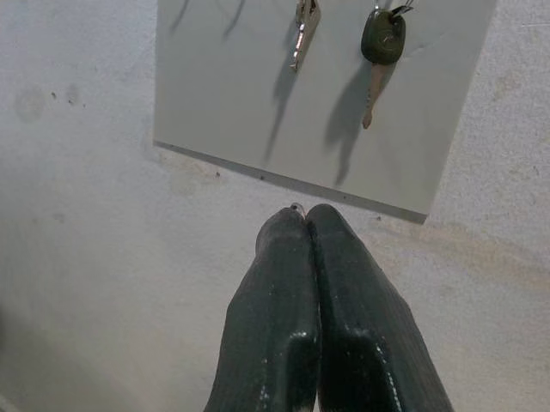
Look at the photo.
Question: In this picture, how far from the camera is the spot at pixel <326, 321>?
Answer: ~6.0 centimeters.

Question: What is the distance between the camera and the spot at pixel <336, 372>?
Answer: ~6.0 centimeters.

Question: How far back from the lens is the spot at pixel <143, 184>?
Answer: ~39.2 centimeters.

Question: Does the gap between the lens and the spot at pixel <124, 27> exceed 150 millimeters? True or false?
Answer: True.

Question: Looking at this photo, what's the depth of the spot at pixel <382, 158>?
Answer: ~25.2 centimeters.

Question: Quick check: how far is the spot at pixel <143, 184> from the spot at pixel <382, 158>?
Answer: ~26.7 centimeters.

